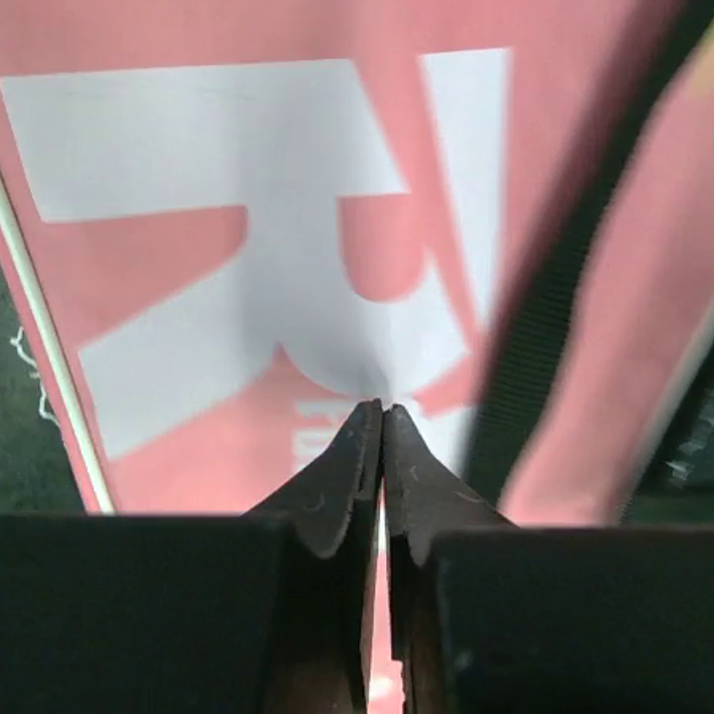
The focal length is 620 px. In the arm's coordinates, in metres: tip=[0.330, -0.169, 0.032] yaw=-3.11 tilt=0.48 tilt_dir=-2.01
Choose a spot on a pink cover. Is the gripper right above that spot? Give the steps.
Pink cover: at (282, 164)
Spot straight below the gripper: (368, 389)
Gap right in the picture ≈ -0.018 m
Gap up in the picture ≈ 0.059 m
Picture right, in the arm's axes = (cos(yaw), sin(yaw)) = (cos(-3.11), sin(-3.11)) = (-1.000, -0.032)
Picture up, in the arm's axes = (-sin(yaw), cos(yaw)) = (0.032, -1.000)
Move = gap right · picture right + gap up · picture up = -0.018 · (-1.000, -0.032) + 0.059 · (0.032, -1.000) = (0.020, -0.058) m
New position = tip + move = (0.330, -0.169) + (0.020, -0.058) = (0.350, -0.227) m
Distance to move = √(0.020² + (-0.058)²) = 0.061 m
Lined up (within 0.02 m)? 0.061 ≥ 0.02, so no
